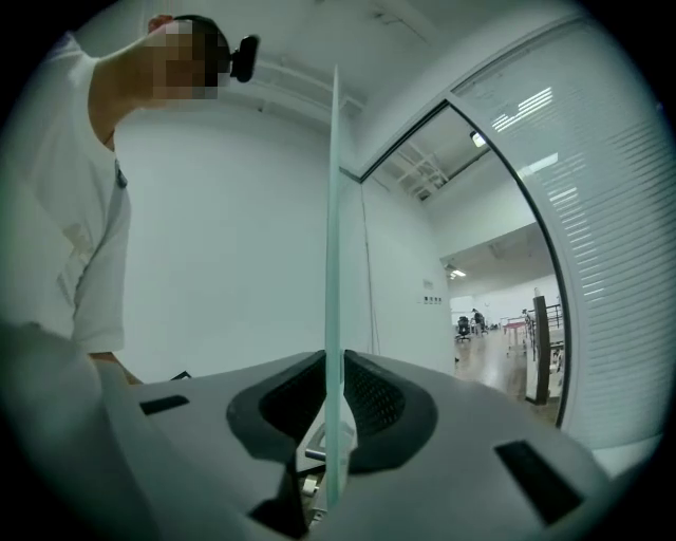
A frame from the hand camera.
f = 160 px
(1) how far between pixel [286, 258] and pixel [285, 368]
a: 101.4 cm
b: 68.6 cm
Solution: a
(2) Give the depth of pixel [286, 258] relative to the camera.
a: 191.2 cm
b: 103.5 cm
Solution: b
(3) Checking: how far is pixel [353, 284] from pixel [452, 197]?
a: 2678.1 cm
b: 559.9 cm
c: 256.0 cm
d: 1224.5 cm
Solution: c
